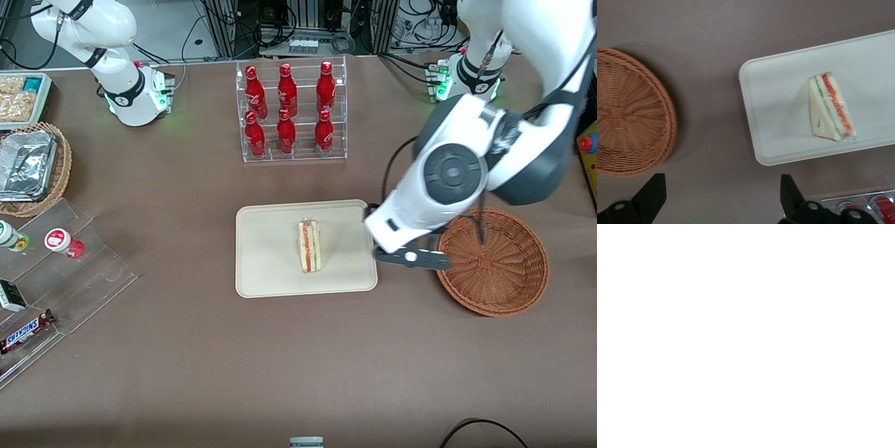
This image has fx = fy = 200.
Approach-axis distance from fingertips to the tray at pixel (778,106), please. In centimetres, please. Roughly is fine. Around 29 centimetres forward.
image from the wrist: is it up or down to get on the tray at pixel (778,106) Up in the wrist-cam view.
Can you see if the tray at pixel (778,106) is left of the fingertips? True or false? False
